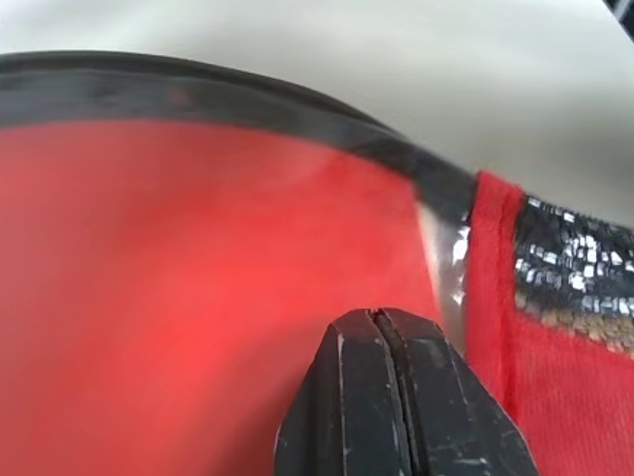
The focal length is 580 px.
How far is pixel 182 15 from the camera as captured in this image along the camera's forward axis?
238 mm

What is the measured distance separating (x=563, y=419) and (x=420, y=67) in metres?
0.163

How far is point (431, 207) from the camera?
0.132m

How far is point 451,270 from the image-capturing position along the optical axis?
4.72 inches

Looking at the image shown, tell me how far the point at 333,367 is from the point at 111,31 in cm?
19.2

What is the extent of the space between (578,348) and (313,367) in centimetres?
5.8

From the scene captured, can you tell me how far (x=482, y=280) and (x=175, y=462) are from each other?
0.070 m

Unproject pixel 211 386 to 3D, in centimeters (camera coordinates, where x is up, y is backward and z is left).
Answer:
(-2.5, -9.4, 1.8)

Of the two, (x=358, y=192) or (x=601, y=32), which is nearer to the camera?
(x=358, y=192)

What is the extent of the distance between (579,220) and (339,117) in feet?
0.207

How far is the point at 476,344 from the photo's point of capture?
10.6 cm

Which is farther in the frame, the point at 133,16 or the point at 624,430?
the point at 133,16

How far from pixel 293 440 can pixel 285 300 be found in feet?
0.150

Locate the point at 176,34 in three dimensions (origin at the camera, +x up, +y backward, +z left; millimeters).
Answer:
(78, -224, 54)

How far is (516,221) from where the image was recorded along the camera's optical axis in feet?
0.419

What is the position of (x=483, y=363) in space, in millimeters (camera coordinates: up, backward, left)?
(-23, -103, -31)

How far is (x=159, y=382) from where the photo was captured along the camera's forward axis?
9.3cm

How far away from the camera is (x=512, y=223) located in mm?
127

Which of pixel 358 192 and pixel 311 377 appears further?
pixel 358 192

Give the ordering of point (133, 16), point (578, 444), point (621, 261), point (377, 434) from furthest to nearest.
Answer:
point (133, 16), point (621, 261), point (578, 444), point (377, 434)

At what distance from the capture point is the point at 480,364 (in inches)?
4.06

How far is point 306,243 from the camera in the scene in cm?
12.3

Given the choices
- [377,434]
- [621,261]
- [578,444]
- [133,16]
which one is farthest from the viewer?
[133,16]
